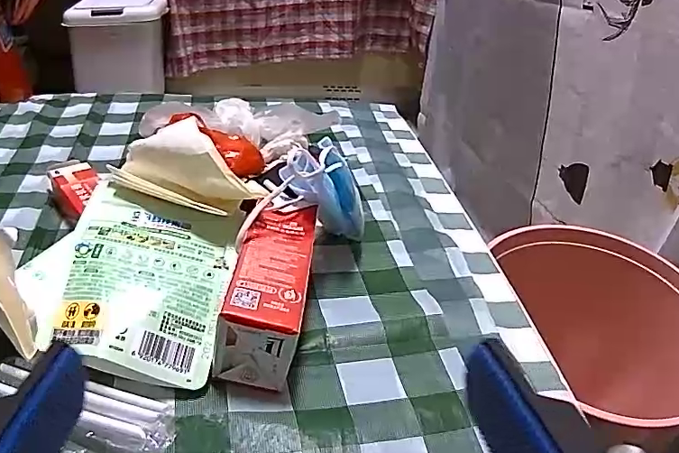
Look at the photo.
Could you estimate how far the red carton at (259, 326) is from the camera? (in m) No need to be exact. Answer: ~0.26 m
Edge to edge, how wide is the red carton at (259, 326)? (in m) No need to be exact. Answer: ~0.04 m
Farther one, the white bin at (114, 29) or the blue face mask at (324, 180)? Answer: The white bin
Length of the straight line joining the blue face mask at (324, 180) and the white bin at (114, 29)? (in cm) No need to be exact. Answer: ~80 cm
